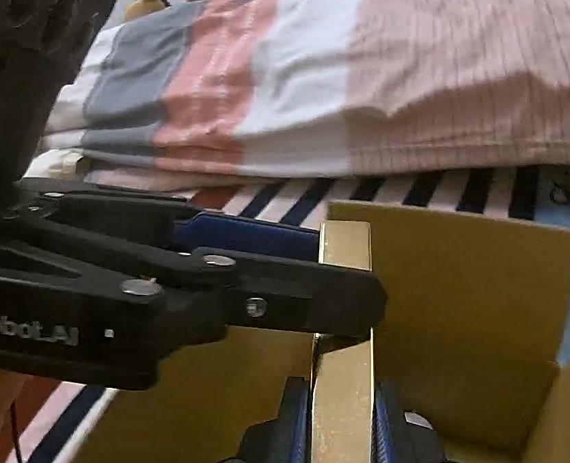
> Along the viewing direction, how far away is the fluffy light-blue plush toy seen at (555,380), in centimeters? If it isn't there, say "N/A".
N/A
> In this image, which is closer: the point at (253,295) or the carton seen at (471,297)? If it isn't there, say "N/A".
point at (253,295)
